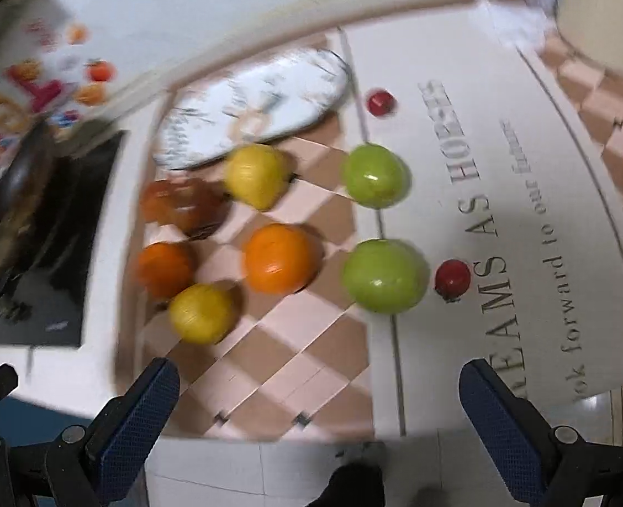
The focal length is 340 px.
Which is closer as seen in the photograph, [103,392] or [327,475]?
[103,392]

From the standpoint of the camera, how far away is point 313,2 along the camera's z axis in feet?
1.361

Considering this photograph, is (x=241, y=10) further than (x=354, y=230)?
Yes

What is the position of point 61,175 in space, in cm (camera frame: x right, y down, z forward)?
(-39.2, -12.5, 42.0)

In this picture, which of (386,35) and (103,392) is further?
(386,35)

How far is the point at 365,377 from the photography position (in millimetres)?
248

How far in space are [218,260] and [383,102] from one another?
23.3cm

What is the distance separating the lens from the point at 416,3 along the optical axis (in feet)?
1.315

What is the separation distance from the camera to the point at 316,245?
1.003ft

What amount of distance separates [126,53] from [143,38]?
4.8cm

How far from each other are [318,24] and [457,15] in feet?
0.690

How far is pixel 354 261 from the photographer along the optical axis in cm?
24.6

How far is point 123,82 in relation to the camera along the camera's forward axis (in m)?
0.511

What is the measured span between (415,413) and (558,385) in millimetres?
113

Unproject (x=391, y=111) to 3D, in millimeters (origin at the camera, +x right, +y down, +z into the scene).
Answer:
(84, -151, 334)

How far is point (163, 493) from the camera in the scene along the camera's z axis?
1.033m

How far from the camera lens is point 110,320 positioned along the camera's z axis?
0.373 meters

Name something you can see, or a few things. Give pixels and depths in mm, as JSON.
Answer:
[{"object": "dark mottled apple", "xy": [188, 207], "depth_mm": 311}, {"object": "checkered mat", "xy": [299, 364], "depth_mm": 270}, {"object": "empty patterned oval plate", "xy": [260, 110], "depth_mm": 398}]
